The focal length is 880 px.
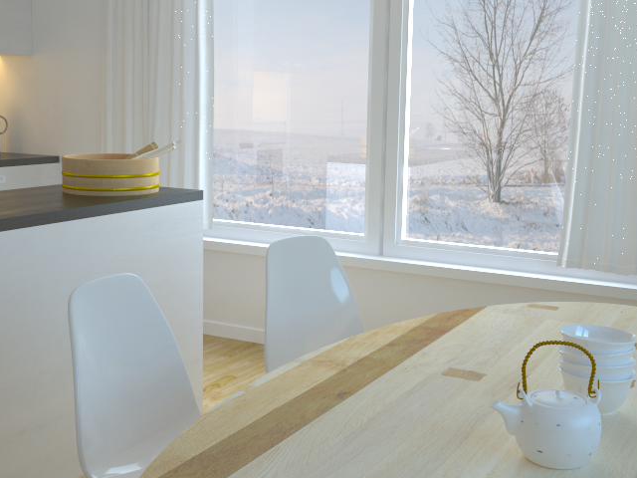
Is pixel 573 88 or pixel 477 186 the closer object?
pixel 573 88

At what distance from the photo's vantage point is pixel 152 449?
217cm

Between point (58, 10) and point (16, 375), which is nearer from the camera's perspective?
point (16, 375)

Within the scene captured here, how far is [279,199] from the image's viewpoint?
4.77 metres

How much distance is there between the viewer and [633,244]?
3692 mm

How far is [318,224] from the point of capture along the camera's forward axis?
184 inches

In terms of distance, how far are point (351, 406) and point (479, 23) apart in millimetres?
2794

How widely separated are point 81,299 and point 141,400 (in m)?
0.31

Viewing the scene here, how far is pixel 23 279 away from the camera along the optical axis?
2817mm

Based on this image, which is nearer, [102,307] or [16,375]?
[102,307]

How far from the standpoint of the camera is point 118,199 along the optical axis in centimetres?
325

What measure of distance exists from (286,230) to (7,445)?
221cm

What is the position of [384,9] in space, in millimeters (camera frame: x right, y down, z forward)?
(326, -1129, 4299)

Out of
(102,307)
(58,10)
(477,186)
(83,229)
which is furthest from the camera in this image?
(58,10)

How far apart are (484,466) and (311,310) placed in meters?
1.36

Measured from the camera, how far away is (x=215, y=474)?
145 centimetres

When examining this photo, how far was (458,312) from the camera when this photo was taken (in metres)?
2.57

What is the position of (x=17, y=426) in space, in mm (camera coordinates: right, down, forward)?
(-964, 600, 2856)

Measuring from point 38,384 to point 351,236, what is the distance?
204 centimetres

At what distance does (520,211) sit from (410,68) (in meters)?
0.89

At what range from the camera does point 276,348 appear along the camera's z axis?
8.78ft

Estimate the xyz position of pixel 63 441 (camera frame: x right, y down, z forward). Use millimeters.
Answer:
(-873, 692, 3049)

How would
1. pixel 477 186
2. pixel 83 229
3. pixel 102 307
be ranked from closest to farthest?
pixel 102 307
pixel 83 229
pixel 477 186
